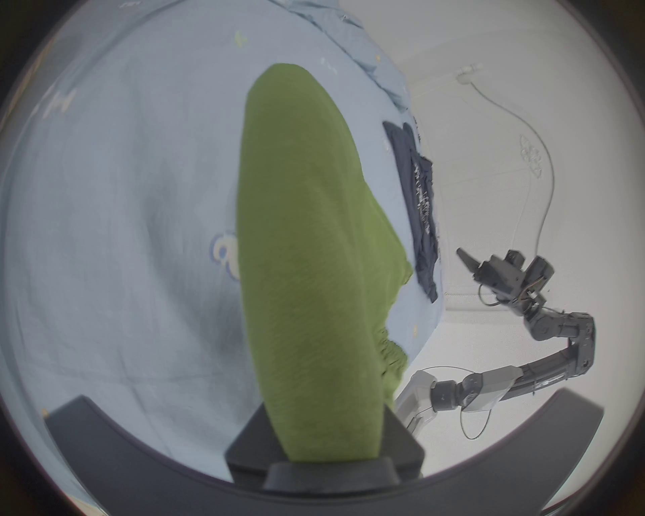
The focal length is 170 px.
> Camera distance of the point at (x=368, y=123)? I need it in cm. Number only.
31.9
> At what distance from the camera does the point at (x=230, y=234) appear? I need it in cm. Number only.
12.4
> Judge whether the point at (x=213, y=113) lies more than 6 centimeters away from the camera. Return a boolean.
True
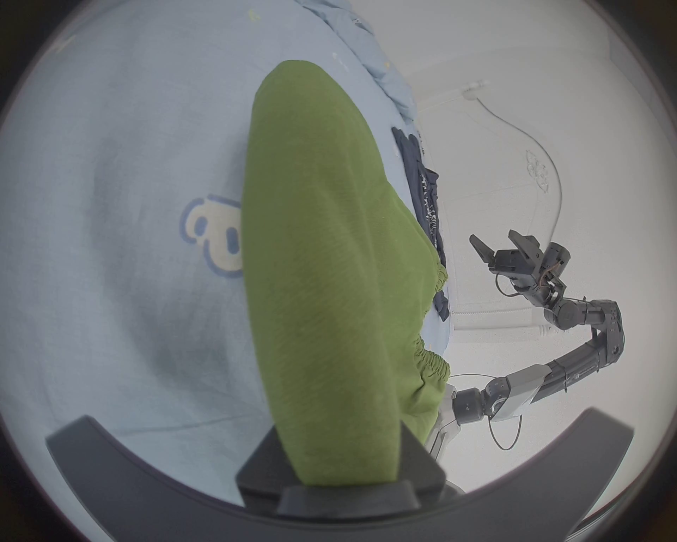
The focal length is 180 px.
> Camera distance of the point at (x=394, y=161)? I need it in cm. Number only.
34.8
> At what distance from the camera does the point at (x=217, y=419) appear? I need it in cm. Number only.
6.3
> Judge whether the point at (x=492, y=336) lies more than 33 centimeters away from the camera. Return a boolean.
True
